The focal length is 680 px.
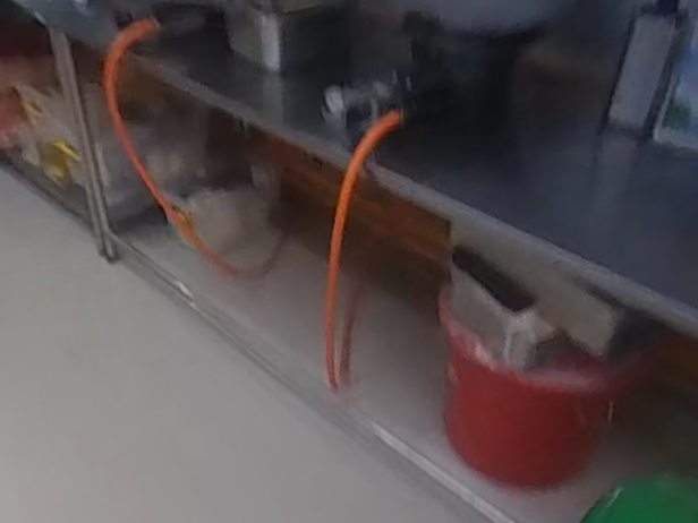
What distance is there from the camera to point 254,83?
179.0 centimetres

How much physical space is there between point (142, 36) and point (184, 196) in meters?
0.947

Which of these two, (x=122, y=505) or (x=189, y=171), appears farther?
(x=189, y=171)

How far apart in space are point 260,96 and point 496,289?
81.7 centimetres

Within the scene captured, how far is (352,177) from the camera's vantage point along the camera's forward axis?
1.307m

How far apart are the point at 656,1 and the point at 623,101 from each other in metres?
0.245

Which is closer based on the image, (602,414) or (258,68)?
(602,414)

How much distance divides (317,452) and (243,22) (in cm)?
120.9

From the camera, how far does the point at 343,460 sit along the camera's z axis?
1.910 meters

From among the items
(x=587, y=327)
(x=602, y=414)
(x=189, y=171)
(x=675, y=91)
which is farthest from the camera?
(x=189, y=171)

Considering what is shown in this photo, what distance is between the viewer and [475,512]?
1.594 meters

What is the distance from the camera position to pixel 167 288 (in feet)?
8.218

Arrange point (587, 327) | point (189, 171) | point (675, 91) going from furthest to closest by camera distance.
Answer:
1. point (189, 171)
2. point (675, 91)
3. point (587, 327)

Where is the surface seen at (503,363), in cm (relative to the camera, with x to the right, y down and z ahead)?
(35.4, 23.5, 154.6)

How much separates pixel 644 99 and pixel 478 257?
0.595 m

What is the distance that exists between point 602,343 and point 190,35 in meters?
1.356

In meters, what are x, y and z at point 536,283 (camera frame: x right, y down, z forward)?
(0.372, 0.044, 1.337)

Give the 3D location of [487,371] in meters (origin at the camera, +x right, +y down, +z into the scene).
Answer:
(0.331, 0.263, 1.609)

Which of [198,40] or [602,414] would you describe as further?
[198,40]

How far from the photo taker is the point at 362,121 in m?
1.433

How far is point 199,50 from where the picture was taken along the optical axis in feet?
6.209

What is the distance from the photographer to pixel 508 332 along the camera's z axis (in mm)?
1485

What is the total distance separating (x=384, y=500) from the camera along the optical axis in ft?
6.012
